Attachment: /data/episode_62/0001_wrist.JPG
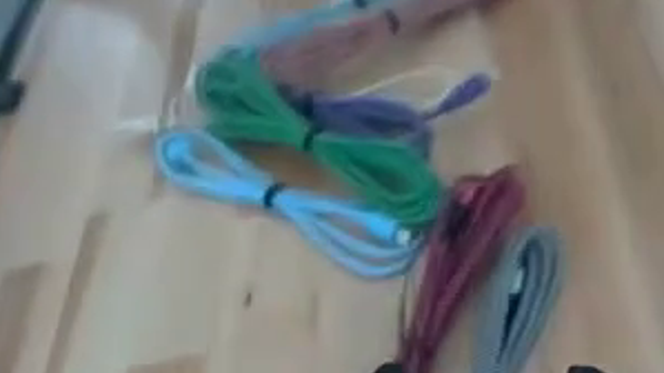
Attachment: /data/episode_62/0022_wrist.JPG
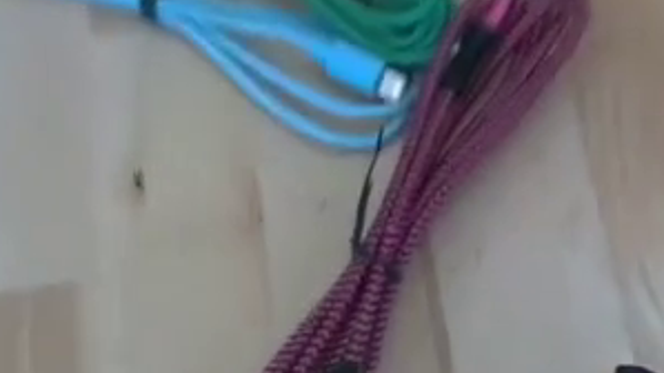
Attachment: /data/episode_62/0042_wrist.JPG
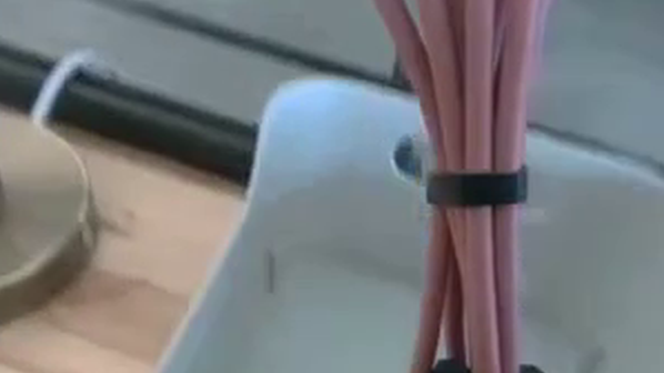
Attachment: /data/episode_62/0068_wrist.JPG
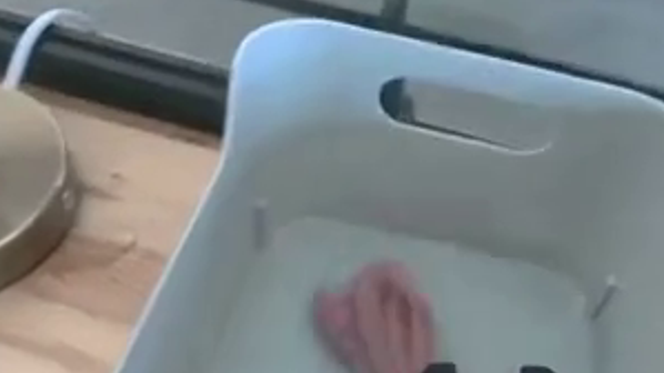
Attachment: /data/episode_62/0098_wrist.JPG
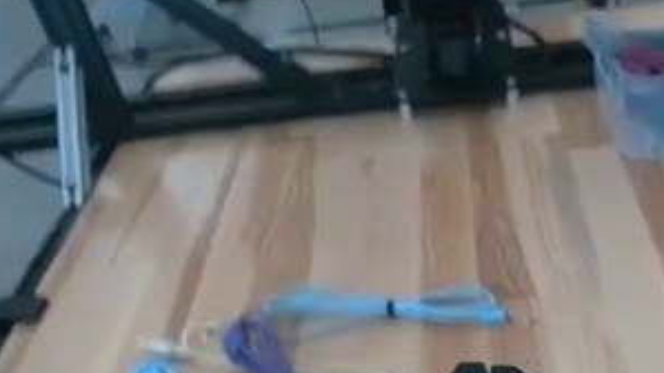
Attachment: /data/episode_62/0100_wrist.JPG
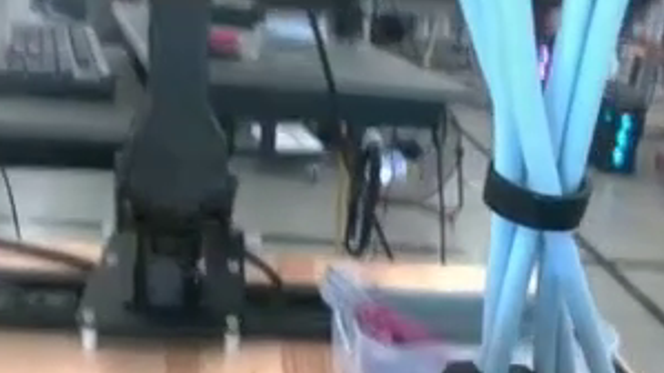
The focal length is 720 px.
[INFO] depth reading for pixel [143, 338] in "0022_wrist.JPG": 192 mm.
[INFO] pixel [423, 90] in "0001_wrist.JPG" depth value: 374 mm.
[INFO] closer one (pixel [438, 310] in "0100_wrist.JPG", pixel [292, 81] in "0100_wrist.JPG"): Pixel [438, 310] in "0100_wrist.JPG".
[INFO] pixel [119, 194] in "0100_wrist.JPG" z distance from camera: 560 mm.
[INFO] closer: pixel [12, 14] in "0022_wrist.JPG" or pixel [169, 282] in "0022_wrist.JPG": Pixel [169, 282] in "0022_wrist.JPG".
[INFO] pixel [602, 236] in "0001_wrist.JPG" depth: 280 mm.
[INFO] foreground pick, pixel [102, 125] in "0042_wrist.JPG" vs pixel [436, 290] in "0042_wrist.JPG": Pixel [436, 290] in "0042_wrist.JPG".
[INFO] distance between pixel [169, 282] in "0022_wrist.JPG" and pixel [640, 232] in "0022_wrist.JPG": 123 mm.
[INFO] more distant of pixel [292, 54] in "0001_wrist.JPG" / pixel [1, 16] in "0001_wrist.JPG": Pixel [1, 16] in "0001_wrist.JPG".
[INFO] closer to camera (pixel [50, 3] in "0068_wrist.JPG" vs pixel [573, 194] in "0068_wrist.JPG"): Pixel [573, 194] in "0068_wrist.JPG".
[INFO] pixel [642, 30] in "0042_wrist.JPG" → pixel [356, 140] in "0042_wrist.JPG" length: 2477 mm.
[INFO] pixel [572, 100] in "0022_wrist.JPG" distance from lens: 190 mm.
